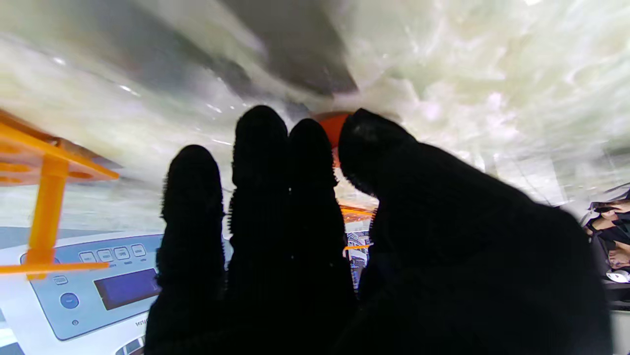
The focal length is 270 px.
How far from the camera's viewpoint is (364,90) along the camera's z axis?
0.10 metres

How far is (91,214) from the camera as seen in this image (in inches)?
10.94

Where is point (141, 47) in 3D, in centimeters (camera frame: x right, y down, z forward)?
(-4.4, -3.4, 6.9)

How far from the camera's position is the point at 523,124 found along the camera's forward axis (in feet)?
0.44

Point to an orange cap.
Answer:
[334, 128]

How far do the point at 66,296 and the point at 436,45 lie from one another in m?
0.66

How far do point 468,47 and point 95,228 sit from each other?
1.544 ft

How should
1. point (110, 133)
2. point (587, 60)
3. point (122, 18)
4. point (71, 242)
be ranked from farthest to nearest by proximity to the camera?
point (71, 242), point (110, 133), point (587, 60), point (122, 18)

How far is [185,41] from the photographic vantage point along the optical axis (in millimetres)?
68

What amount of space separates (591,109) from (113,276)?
2.375 ft

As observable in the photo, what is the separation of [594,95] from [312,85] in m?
0.12

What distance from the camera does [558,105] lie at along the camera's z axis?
0.12 meters

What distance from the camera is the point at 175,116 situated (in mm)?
102

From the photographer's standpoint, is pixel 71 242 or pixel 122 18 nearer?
pixel 122 18

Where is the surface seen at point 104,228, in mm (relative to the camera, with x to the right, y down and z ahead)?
(-306, 73, 390)

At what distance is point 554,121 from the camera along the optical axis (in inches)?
5.19

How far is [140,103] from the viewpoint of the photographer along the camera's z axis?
9.3cm

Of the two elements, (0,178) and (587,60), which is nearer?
(587,60)
